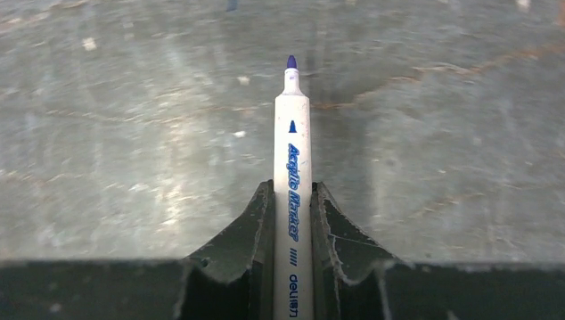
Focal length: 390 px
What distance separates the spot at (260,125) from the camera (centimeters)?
17.3 cm

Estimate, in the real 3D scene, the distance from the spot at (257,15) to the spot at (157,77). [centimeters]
5.3 cm

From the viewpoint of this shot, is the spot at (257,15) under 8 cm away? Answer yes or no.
No

